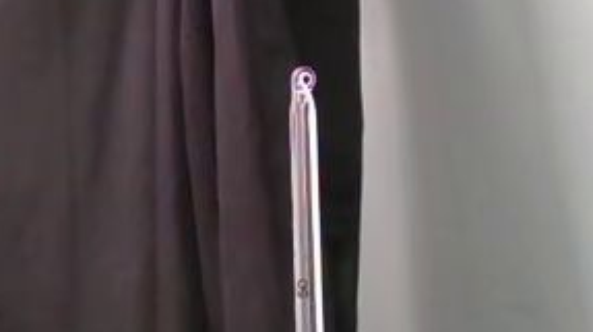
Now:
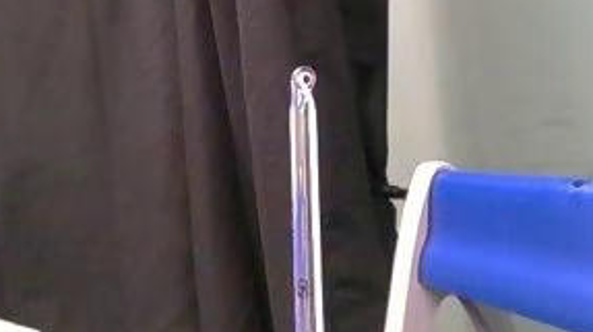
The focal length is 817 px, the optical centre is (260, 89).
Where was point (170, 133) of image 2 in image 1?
[142, 300]
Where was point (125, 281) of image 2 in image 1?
out of view
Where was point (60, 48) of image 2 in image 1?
[38, 208]
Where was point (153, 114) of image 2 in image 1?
[126, 280]
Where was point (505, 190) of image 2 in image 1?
out of view
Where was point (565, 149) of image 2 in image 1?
out of view
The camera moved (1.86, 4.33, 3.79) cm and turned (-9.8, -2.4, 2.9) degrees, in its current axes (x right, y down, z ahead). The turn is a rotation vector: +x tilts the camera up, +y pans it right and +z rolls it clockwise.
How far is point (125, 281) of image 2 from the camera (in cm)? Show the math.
Same point in image 1: out of view, so can't triangulate
Depth by eye ≈ 115.8 cm
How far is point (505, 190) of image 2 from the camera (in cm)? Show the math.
Same point in image 1: out of view, so can't triangulate
Depth by eye ≈ 43.3 cm
